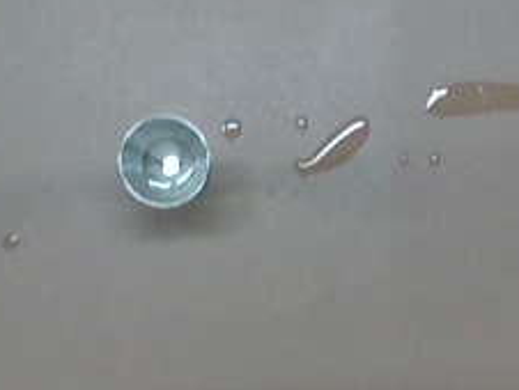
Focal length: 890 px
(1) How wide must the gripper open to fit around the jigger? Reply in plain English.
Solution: About 2.2 inches.
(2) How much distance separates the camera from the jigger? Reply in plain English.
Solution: 22.5 inches, roughly.
